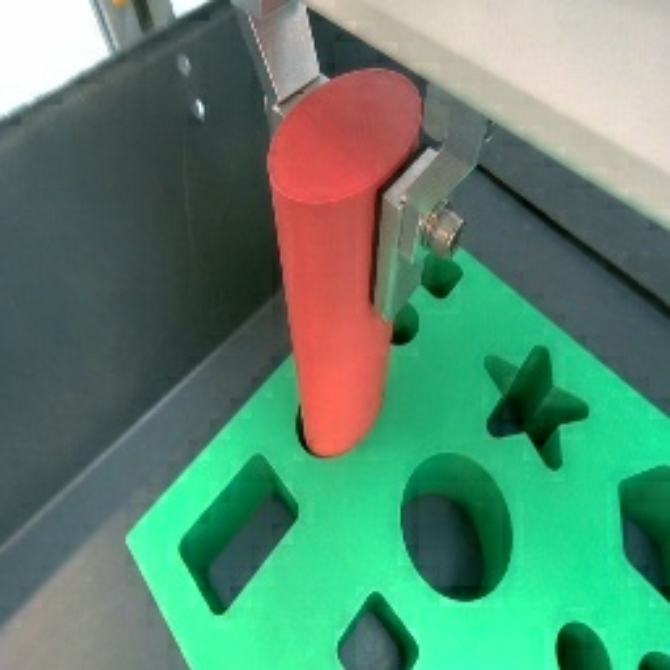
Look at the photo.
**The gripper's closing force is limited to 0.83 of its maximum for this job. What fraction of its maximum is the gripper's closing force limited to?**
The closing force is limited to 0.83 of its maximum.

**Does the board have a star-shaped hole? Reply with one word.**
Yes

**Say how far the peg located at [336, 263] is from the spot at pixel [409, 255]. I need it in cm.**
2.1

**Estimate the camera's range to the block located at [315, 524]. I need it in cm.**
19.4

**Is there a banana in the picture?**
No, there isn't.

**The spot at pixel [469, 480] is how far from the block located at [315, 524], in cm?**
8.6

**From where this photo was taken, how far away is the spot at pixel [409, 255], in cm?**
10.9

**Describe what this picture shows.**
A metal gripper holds a red oval peg upright at a hole in a green board with variously shaped cutouts, inside a dark grey bin.

